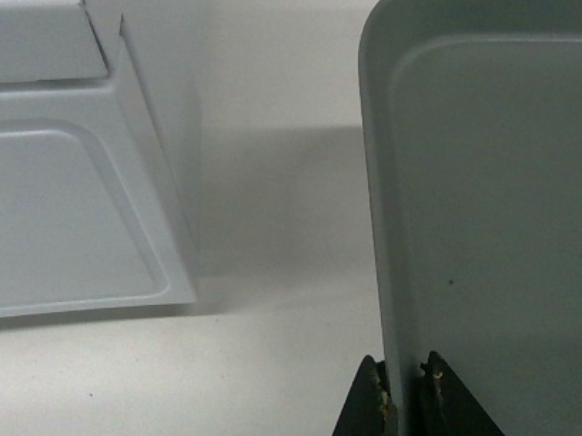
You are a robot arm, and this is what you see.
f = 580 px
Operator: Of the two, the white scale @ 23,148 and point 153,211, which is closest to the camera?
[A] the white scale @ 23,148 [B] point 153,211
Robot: [A] the white scale @ 23,148
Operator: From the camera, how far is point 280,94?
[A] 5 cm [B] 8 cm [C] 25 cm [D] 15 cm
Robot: [C] 25 cm
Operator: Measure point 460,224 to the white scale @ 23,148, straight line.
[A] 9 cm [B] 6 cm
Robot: [A] 9 cm
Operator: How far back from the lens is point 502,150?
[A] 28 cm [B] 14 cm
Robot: [B] 14 cm
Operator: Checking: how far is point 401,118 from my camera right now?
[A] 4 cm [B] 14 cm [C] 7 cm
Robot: [B] 14 cm
